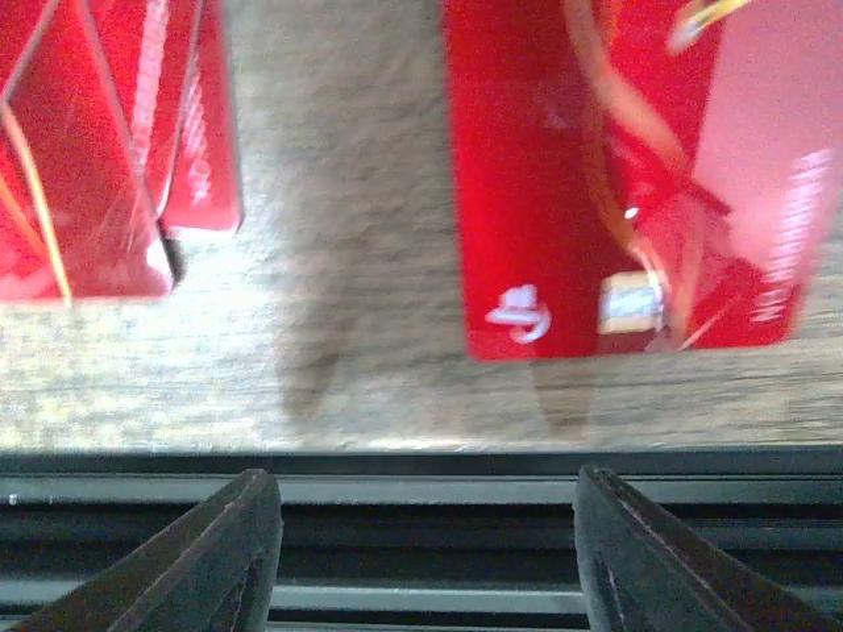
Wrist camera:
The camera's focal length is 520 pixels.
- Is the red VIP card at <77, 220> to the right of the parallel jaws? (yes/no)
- No
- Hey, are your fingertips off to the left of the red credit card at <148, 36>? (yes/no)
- No
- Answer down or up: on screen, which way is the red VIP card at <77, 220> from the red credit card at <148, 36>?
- Down
